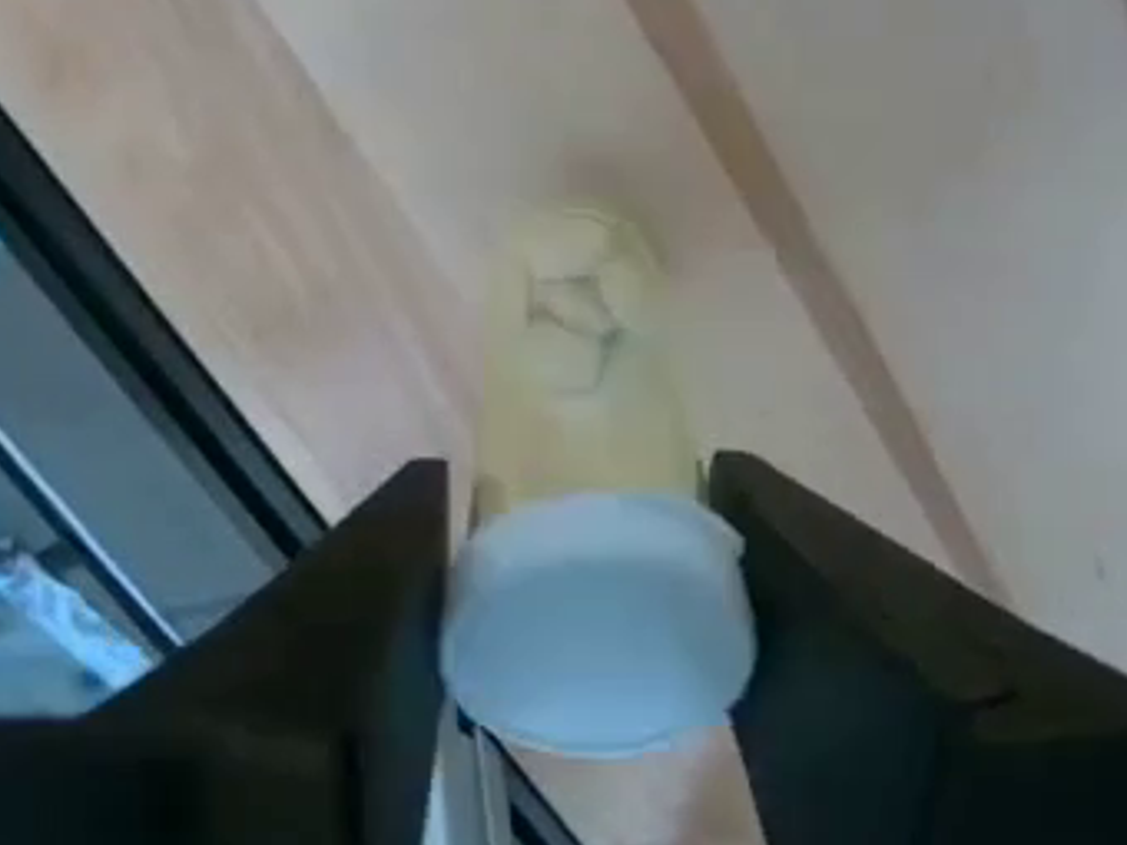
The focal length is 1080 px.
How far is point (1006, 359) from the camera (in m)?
0.123
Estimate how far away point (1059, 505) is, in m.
0.130
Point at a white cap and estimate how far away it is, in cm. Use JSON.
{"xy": [601, 611], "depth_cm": 8.6}
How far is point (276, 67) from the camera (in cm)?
14.3
